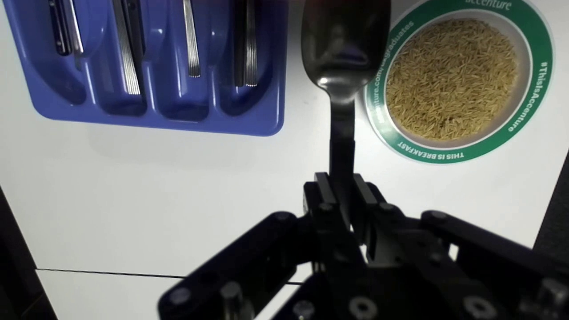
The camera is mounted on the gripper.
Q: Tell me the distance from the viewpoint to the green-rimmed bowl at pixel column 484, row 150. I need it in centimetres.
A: 31.1 centimetres
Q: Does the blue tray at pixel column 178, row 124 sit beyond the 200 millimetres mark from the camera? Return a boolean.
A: true
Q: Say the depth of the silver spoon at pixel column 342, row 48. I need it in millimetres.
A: 154 millimetres
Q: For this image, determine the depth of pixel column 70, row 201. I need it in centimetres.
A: 44.9 centimetres
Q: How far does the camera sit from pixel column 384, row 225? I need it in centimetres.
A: 11.6 centimetres
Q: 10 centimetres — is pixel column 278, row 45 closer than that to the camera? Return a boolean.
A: false
